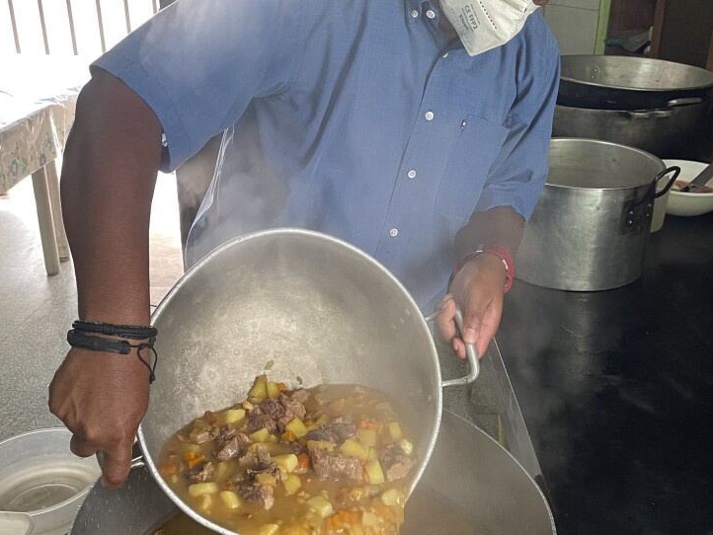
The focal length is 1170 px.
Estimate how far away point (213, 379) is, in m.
1.290
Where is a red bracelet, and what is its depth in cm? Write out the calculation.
Position in the image: (497, 254)
Edge pixels: (458, 262), (512, 264)
Apparent span = √((512 - 458)² + (264 - 262)²) = 54 px
Physical span ≈ 6.5 cm
Depth = focal length · physical span / apparent span = 1170 · 6.5 / 54 = 140.8 cm
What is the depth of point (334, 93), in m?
1.375
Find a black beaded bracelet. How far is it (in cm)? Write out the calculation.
Position in the image: (115, 344)
Edge pixels: (67, 333), (158, 355)
Apparent span = √((158 - 67)² + (355 - 333)²) = 94 px
Physical span ≈ 8.9 cm
Depth = focal length · physical span / apparent span = 1170 · 8.9 / 94 = 110.8 cm
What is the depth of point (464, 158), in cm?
146.5
